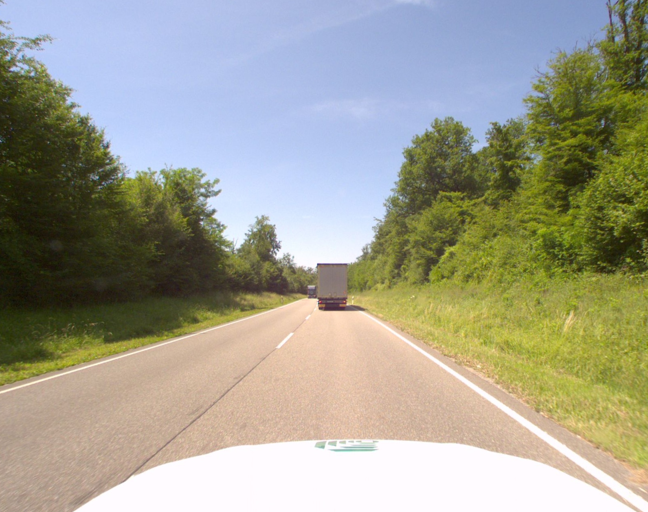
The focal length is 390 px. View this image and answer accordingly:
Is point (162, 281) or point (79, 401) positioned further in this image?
point (162, 281)

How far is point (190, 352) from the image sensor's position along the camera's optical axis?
10768mm

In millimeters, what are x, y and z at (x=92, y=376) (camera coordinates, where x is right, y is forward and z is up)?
(-4548, 7825, -2364)

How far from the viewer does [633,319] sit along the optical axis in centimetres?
887

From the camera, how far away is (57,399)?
6.02 m

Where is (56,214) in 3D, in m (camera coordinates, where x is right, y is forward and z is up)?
(-10.96, 16.97, 1.62)

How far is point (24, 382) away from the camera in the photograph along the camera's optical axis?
7.40 meters

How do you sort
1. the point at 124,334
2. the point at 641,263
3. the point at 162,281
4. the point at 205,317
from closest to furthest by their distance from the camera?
the point at 641,263, the point at 124,334, the point at 205,317, the point at 162,281

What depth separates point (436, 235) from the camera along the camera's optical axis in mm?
40878

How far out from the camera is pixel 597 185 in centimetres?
1489

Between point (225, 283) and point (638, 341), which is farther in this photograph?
point (225, 283)

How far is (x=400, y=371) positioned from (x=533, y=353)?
3.67 metres

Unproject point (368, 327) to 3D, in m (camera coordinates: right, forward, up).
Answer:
(1.97, 17.06, -3.14)

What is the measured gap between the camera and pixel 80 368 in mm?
8568

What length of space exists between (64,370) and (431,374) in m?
7.66

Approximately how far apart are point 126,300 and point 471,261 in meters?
23.4

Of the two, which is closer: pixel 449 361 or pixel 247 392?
pixel 247 392

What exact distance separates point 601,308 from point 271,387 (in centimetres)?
993

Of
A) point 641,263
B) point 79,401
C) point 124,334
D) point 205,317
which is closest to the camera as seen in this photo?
point 79,401

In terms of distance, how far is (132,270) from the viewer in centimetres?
2371

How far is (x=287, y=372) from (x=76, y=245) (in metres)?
14.5

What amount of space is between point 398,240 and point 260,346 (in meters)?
57.4

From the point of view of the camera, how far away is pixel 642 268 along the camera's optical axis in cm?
1269
